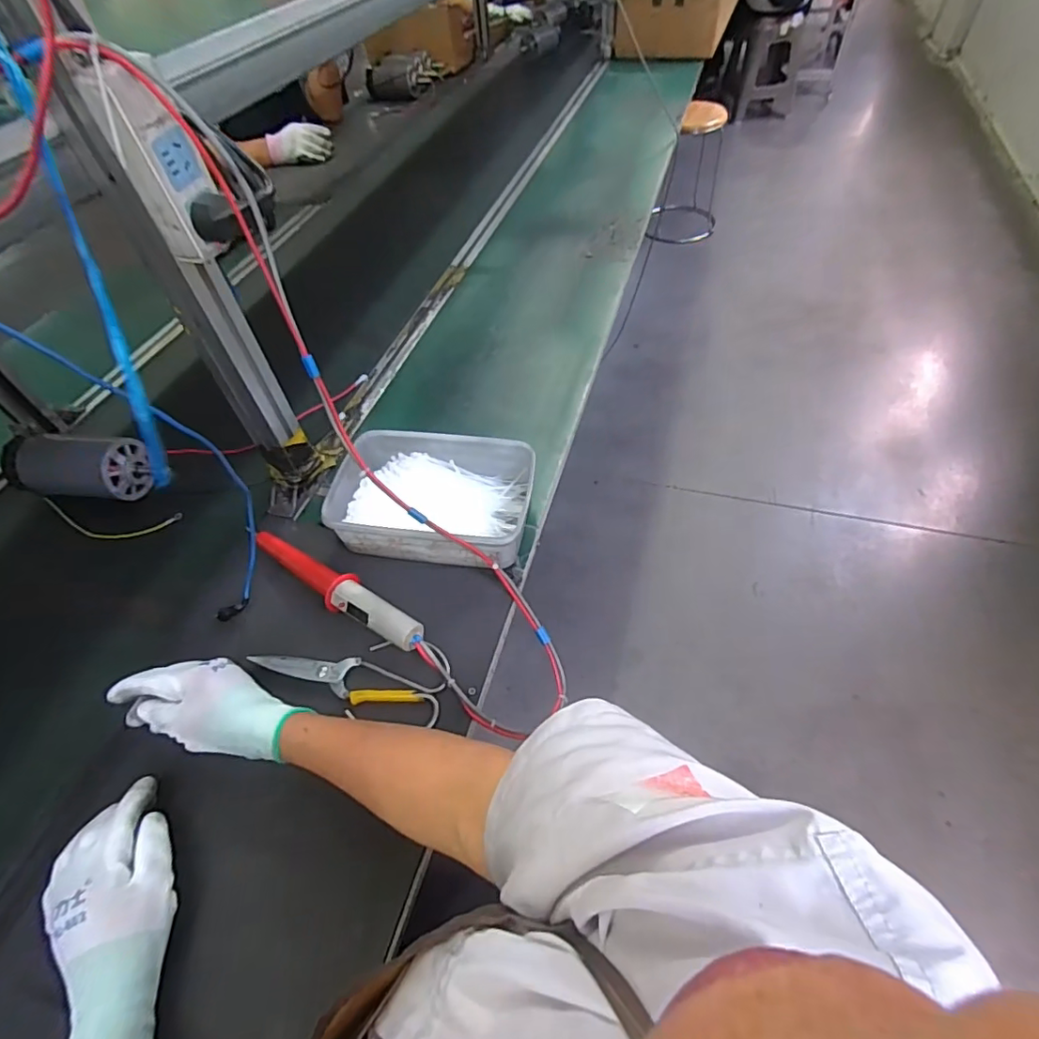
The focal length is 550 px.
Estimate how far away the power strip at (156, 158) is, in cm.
41.3
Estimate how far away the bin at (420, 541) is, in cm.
64.0
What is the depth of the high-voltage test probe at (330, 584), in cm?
59.4
